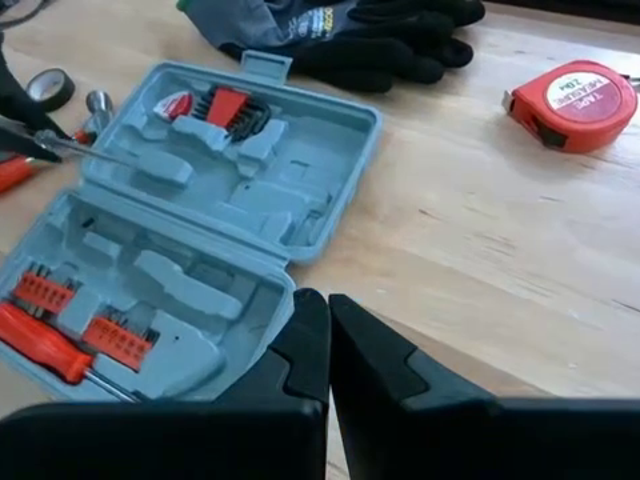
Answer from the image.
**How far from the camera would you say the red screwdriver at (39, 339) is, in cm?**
Close to 26.3 cm.

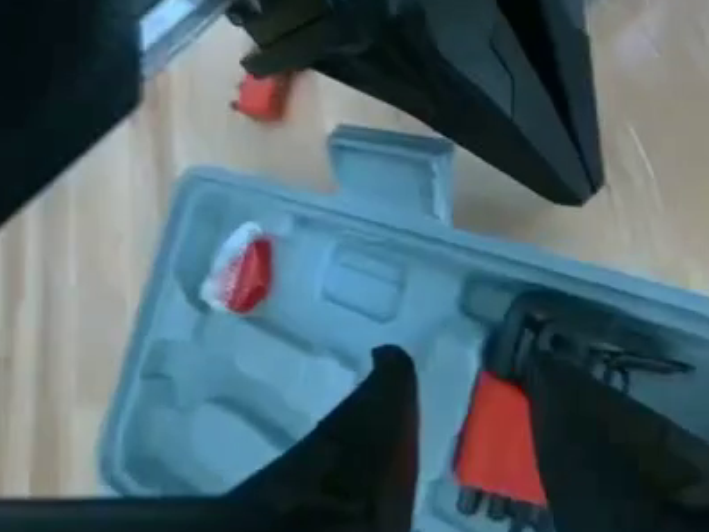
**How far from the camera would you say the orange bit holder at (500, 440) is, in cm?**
Close to 13.2 cm.

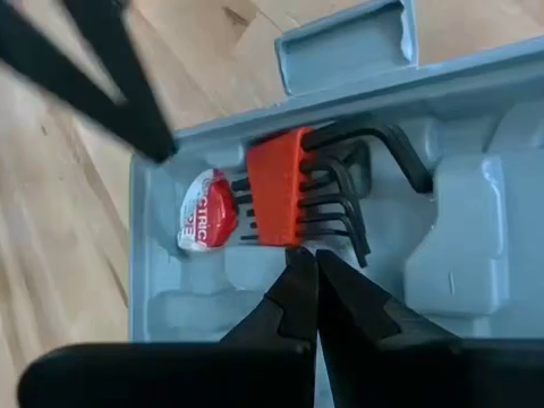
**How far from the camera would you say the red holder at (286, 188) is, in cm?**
Close to 11.2 cm.

